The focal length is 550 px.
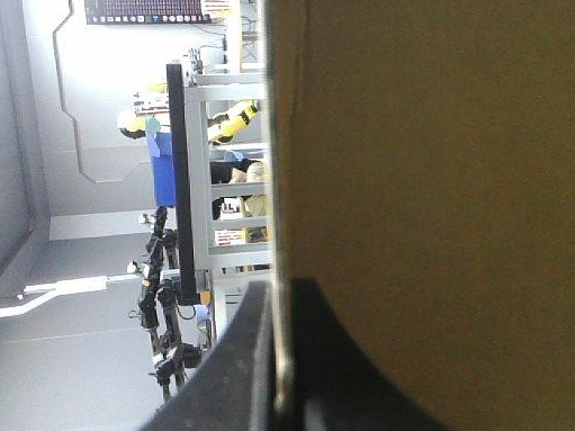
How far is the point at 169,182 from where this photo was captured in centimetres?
200.3

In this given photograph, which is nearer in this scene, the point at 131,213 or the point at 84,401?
the point at 84,401

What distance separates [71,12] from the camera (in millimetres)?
4665

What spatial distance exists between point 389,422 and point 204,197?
164.0 centimetres

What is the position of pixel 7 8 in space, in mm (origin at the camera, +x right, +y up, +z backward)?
(-2311, 1712, -4487)

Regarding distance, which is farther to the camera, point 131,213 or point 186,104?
point 131,213

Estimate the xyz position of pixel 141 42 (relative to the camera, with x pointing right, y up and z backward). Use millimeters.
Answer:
(-1315, 1560, -4900)

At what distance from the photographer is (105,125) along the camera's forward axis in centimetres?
506.8

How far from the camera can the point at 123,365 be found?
156.06 inches

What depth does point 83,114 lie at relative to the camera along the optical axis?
4986 mm

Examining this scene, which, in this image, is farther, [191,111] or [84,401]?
[84,401]

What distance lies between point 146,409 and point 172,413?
3.860m

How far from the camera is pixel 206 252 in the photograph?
5.779 feet

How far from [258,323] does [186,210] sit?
1620 millimetres

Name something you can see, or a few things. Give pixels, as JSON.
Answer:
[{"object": "brown wall", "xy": [451, 158]}]

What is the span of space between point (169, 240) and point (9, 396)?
2.354m

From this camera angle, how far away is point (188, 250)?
1739 millimetres

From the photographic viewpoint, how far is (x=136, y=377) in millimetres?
3873
